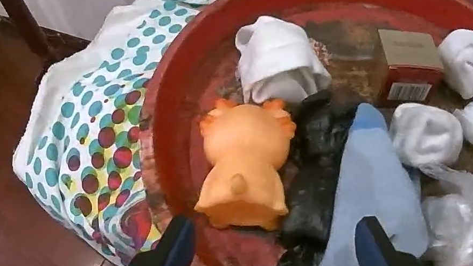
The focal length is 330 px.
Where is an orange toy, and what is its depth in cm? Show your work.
Position in the image: (248, 140)
Edge pixels: (241, 225), (248, 104)
Span in the image = sqrt((248 - 241)**2 + (225 - 104)**2) = 121 px
Physical span ~ 7.1 cm
Depth = focal length * physical span / span in the image = 330 * 7.1 / 121 = 19.4 cm
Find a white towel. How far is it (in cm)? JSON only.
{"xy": [278, 65], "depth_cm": 20.5}
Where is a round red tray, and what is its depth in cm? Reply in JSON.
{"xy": [340, 4], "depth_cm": 31.2}
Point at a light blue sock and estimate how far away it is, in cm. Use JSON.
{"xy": [374, 184], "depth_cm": 15.6}
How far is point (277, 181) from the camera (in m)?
0.18
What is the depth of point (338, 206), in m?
0.17
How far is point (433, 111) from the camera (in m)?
0.17
